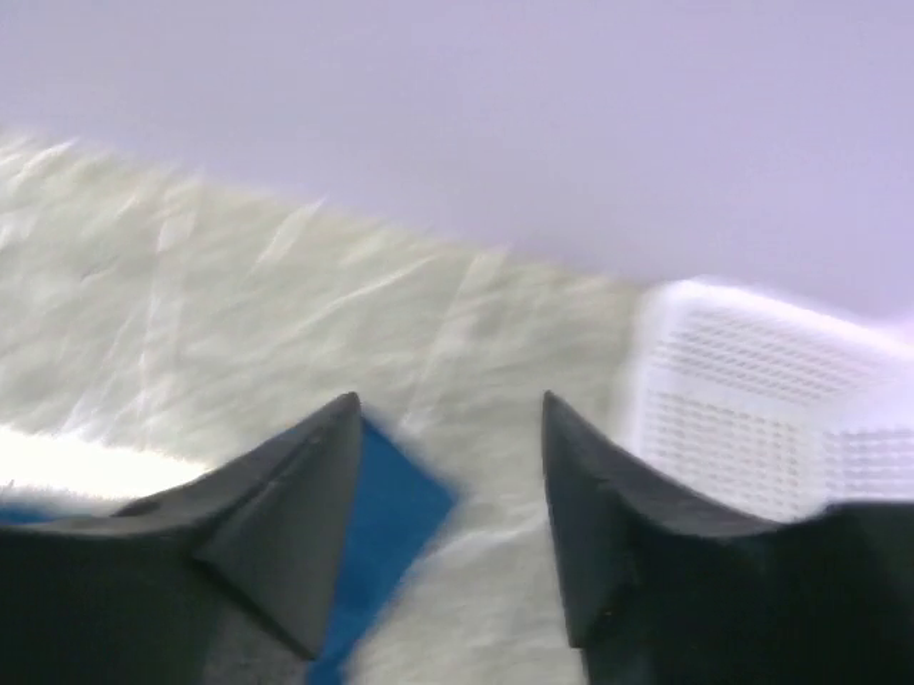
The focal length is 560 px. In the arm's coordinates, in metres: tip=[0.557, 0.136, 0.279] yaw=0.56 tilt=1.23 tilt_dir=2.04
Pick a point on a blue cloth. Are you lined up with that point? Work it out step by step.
Blue cloth: at (404, 505)
Spot straight below the gripper: (376, 490)
Error right in the image ≈ 0.020 m
Error up in the image ≈ -0.009 m
Image right, in the arm's axes = (cos(yaw), sin(yaw)) = (cos(0.56), sin(0.56)) = (0.847, 0.531)
Image up, in the arm's axes = (-sin(yaw), cos(yaw)) = (-0.531, 0.847)
Move = error right · image right + error up · image up = 0.020 · (0.847, 0.531) + (-0.009) · (-0.531, 0.847) = (0.022, 0.003) m
New position = tip + move = (0.557, 0.136) + (0.022, 0.003) = (0.579, 0.139) m
Length of the move = √(0.022² + 0.003²) = 0.022 m
Lined up (within 0.02 m)? 0.022 ≥ 0.02, so no
